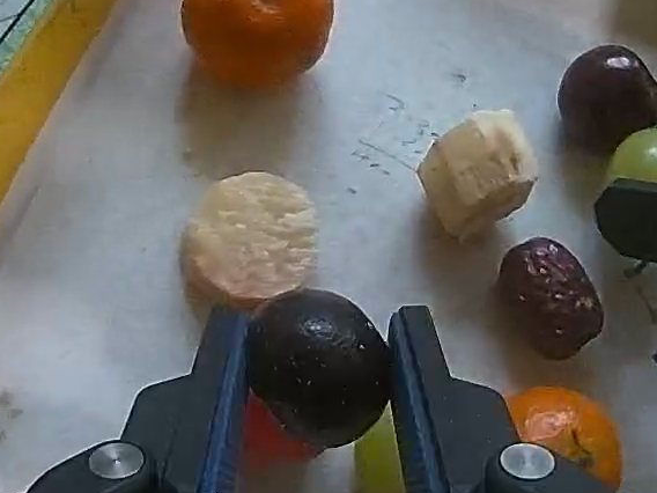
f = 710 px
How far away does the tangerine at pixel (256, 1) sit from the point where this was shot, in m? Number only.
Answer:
0.159
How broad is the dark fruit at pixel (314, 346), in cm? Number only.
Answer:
2.3
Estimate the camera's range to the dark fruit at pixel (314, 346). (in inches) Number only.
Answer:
4.5
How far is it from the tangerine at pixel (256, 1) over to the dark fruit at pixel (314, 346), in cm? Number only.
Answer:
8.2
